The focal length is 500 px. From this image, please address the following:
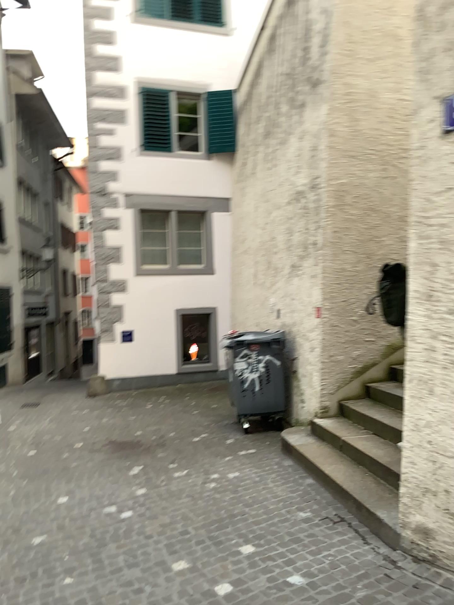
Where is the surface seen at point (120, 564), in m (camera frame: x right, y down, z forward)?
(-0.73, 1.80, 3.42)

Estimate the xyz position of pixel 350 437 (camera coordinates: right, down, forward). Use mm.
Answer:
(1188, 1330, 4895)

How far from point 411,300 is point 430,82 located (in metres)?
1.35

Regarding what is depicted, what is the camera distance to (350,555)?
3.22 metres

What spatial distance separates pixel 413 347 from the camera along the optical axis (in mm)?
3152

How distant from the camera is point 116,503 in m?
4.47

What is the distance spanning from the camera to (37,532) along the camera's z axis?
4047mm

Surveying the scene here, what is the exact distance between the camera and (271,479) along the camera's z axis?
15.4 ft

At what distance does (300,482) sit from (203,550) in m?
1.38

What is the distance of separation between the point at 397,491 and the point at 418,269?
175 centimetres

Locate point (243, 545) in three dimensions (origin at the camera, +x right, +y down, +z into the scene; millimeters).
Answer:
(108, 1699, 3482)

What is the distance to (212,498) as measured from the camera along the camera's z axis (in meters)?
4.36

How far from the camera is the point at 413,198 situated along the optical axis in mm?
3145

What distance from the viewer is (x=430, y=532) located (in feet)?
9.76

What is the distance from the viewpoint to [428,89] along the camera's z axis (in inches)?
123
